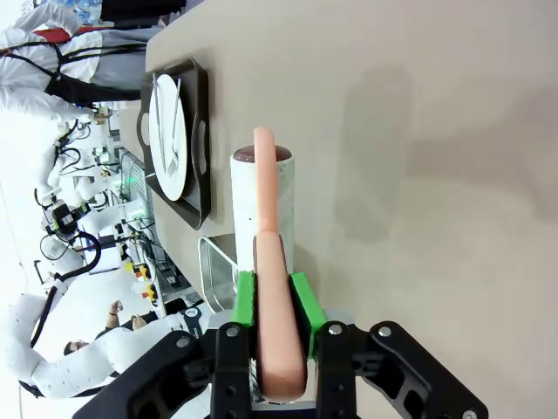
The distance between the camera and the drum near column 253, row 196 comes out to 19.1 cm.
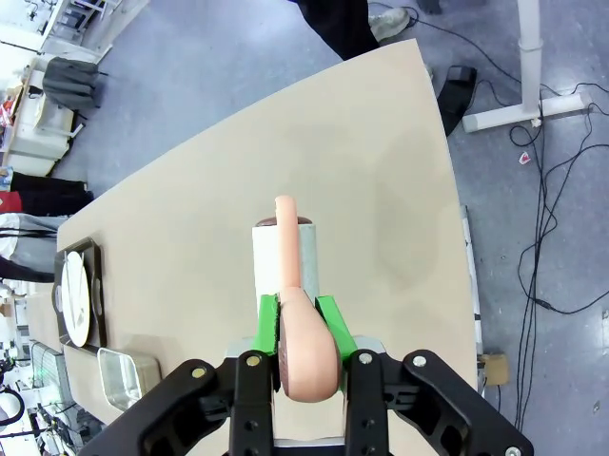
The distance between the camera and the roller near column 284, row 252 comes out to 17.9 cm.
